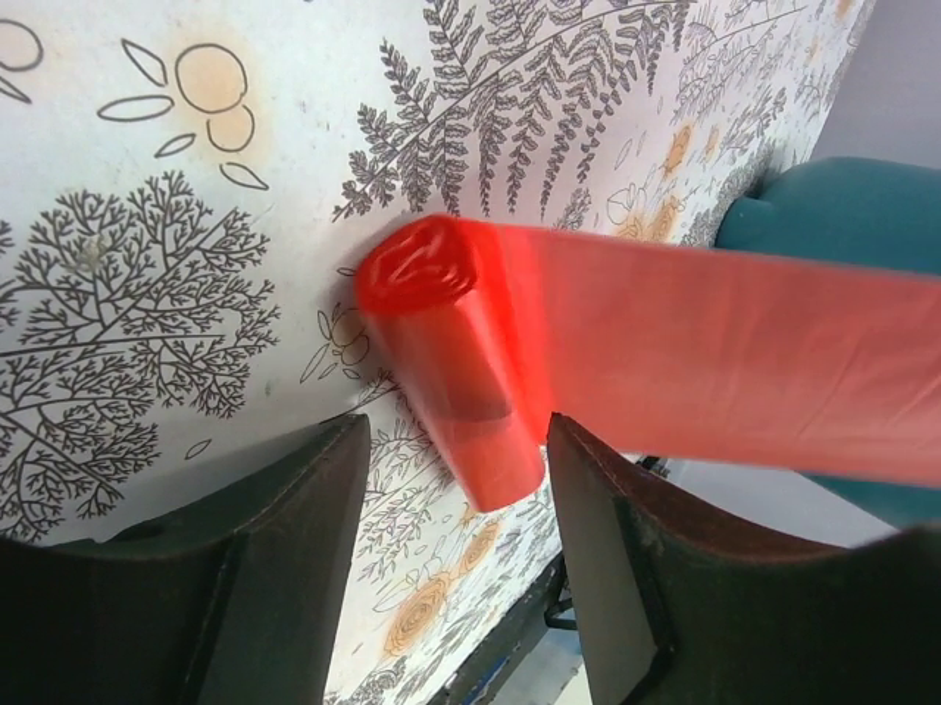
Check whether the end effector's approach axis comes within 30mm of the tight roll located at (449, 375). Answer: Yep.
